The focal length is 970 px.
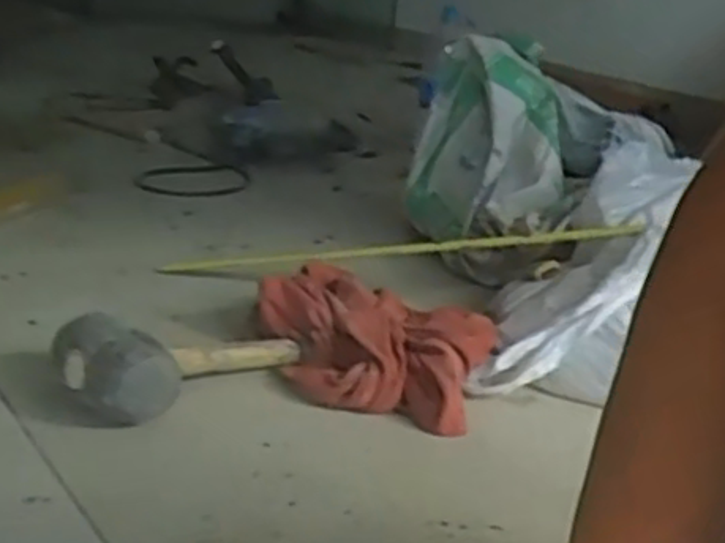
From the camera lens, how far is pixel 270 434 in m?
0.849

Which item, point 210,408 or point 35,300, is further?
point 35,300

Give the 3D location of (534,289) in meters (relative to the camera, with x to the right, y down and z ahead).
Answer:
(0.194, 0.020, 1.079)

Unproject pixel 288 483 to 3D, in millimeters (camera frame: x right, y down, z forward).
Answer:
(-60, 171, 782)

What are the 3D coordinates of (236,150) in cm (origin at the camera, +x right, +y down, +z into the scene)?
(-22.6, -21.7, 174.4)

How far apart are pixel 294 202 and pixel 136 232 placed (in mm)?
305

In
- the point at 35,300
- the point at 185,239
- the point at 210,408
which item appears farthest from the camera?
the point at 185,239

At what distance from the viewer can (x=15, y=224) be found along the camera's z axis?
4.209 ft

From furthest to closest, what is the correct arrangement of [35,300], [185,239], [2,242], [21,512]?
[185,239] → [2,242] → [35,300] → [21,512]

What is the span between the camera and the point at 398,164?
190.3 centimetres

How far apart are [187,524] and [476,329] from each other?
36.8 centimetres

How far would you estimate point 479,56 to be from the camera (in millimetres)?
1303

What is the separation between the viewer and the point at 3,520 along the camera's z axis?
0.703 m

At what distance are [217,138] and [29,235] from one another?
0.612 metres

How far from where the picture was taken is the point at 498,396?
0.957 m

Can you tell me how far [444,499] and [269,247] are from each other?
0.603 m

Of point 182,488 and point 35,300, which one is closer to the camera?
point 182,488

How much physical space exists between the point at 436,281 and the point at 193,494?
0.560 m

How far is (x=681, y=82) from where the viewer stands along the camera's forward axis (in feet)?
8.911

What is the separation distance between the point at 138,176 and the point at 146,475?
3.100 feet

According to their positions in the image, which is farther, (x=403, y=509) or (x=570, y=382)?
(x=570, y=382)

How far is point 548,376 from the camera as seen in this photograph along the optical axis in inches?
37.69

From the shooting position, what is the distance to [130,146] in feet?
5.916
